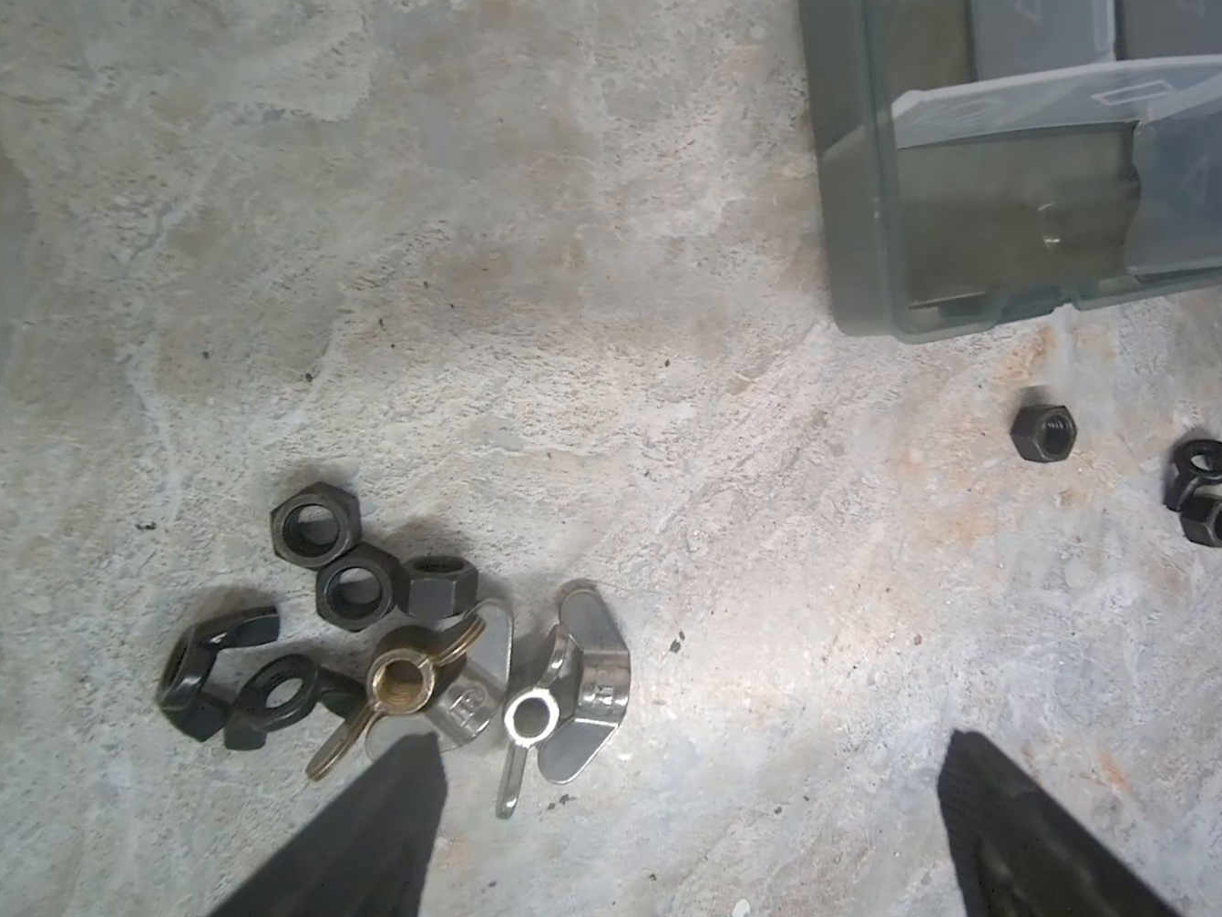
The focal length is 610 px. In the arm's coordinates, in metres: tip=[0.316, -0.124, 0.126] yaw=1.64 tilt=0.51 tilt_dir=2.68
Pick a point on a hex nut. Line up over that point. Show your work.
Hex nut: at (300, 547)
Where the gripper would land: (593, 560)
Error right in the picture ≈ -0.085 m
Error up in the picture ≈ 0.013 m
Picture right, in the arm's axes = (cos(yaw), sin(yaw)) = (cos(1.64), sin(1.64)) = (-0.069, 0.998)
Picture up, in the arm's axes = (-sin(yaw), cos(yaw)) = (-0.998, -0.069)
Move = error right * picture right + error up * picture up = -0.085 * (-0.069, 0.998) + 0.013 * (-0.998, -0.069) = (-0.007, -0.086) m
Goal = tip + move = (0.316, -0.124) + (-0.007, -0.086) = (0.309, -0.210) m
Length of the move = sqrt((-0.007)^2 + (-0.086)^2) = 0.086 m
Lined up already (within 0.02 m)? 0.086 >= 0.02, so no
